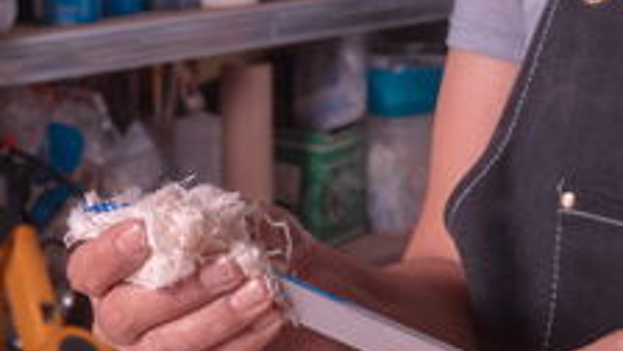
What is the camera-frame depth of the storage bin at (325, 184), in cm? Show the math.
Edge pixels: (331, 131), (331, 244)
Physical size parallel to the image plane: about 18.8 cm
Size in the image = 244 - 131 = 113 px
Focal length: about 1540 px
Depth = focal length * physical size / size in the image = 1540 * 18.8 / 113 = 256.2 cm
